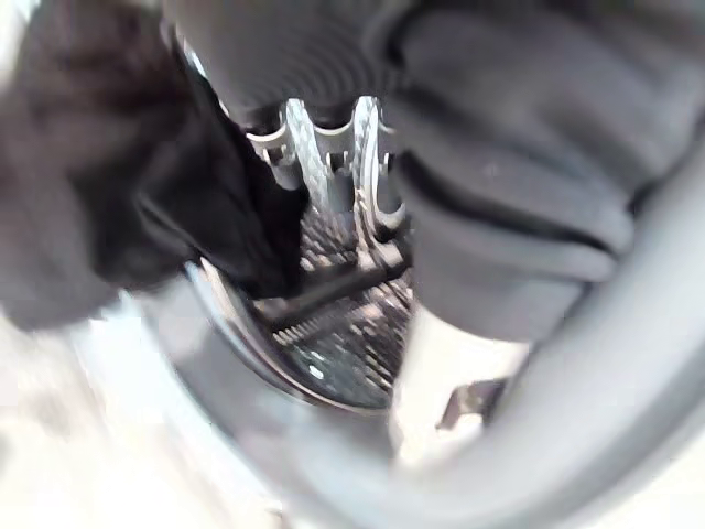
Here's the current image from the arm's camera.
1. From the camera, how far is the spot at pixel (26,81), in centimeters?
Roughly 15.9 cm from the viewpoint.
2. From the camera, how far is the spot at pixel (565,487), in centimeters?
Roughly 9.3 cm from the viewpoint.
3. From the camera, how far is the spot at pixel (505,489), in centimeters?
Roughly 9.9 cm from the viewpoint.
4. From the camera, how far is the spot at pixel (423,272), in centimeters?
Roughly 7.3 cm from the viewpoint.
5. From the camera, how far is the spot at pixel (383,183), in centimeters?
Roughly 13.3 cm from the viewpoint.
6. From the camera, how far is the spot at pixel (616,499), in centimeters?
Roughly 9.4 cm from the viewpoint.
